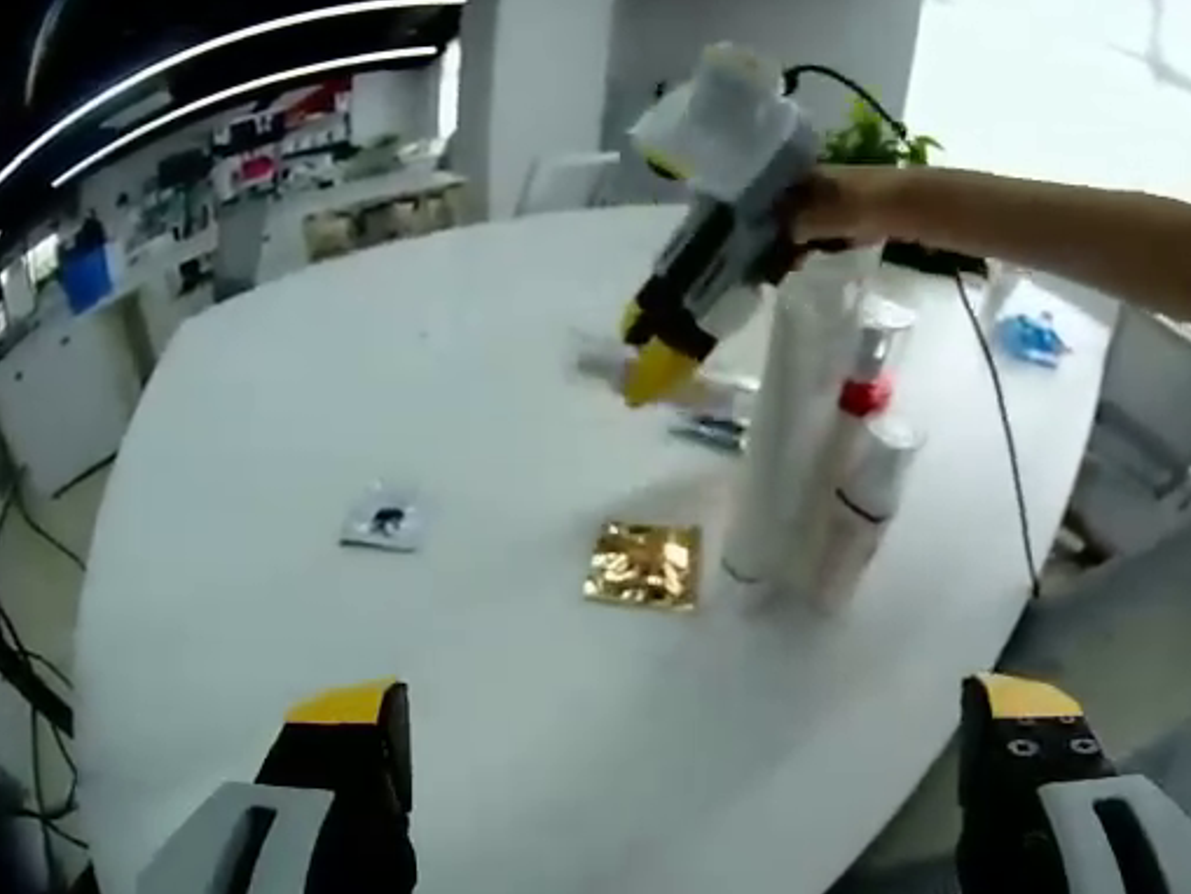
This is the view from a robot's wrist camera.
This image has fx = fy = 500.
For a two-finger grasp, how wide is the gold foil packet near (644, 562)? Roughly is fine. About 6 centimetres.
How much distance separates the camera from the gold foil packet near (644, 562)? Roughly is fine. Depth: 29 centimetres.
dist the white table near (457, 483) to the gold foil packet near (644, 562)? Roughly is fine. roughly 15 centimetres
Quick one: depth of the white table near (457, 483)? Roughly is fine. Its depth is about 33 centimetres.
